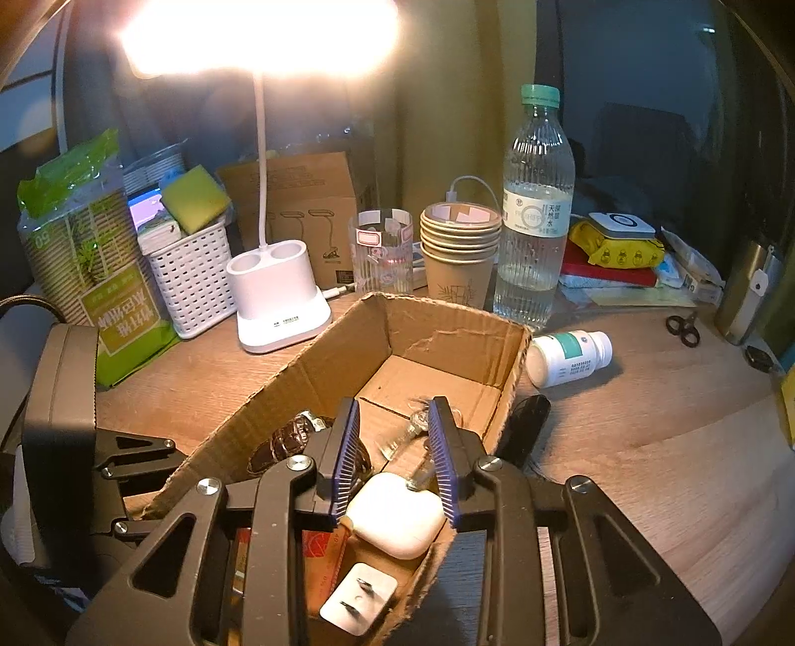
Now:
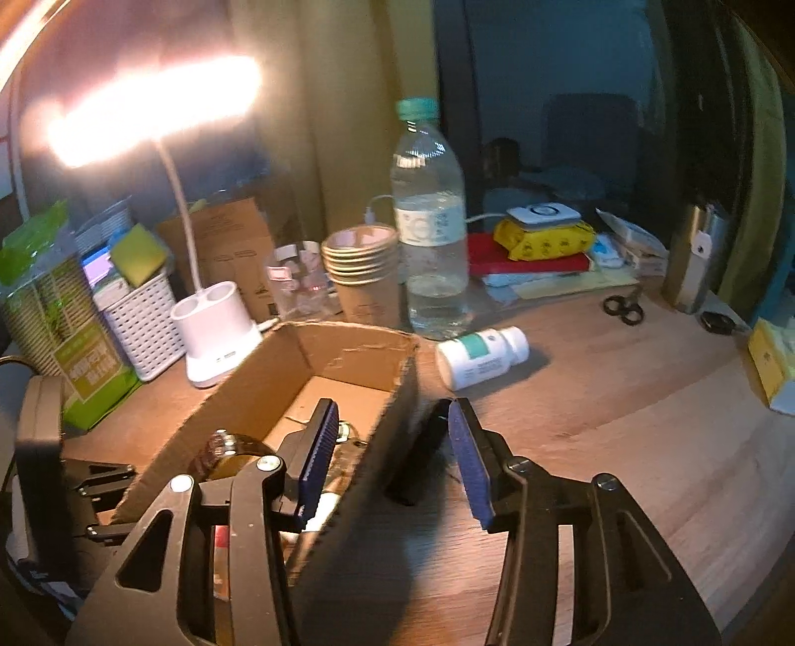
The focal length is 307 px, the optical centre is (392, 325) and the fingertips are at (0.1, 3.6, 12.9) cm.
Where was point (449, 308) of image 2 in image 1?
[534, 303]
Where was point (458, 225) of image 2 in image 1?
[566, 219]
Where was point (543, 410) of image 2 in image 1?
[618, 418]
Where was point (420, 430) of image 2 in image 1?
[513, 425]
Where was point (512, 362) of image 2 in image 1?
[596, 366]
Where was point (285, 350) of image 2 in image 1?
[371, 324]
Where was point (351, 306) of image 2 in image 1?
[441, 285]
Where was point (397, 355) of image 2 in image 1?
[500, 344]
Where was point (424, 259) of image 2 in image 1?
[527, 248]
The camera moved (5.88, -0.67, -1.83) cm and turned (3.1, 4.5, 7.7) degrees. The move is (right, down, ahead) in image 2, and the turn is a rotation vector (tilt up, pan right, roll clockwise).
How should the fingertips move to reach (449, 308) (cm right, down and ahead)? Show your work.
Same point in image 1: (534, 303)
Lens distortion: too large to triangulate
Estimated depth ≈ 30.3 cm
Right of the camera = (x - centre x) · depth / focal length = (449 - 392) · 30.3 / 307 = 5.6 cm
Down from the camera = (y - centre y) · depth / focal length = (308 - 325) · 30.3 / 307 = -1.7 cm
From the fingertips = (right, down, depth) - fingertips = (5.6, -1.7, 30.3) - (0.1, 3.6, 12.9) = (5.5, -5.3, 17.4) cm
Would closing now pinch that exact spot? no
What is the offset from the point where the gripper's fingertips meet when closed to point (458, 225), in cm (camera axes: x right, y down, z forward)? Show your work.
Same point in image 1: (566, 219)
Lens distortion: too large to triangulate
Estimated depth ≈ 25.1 cm
Right of the camera ≈ 5.7 cm
Down from the camera ≈ -8.6 cm
From the fingertips = (right, down, depth) - fingertips = (5.7, -8.6, 25.1) - (0.1, 3.6, 12.9) = (5.6, -12.2, 12.2) cm
Would closing now pinch that exact spot? no
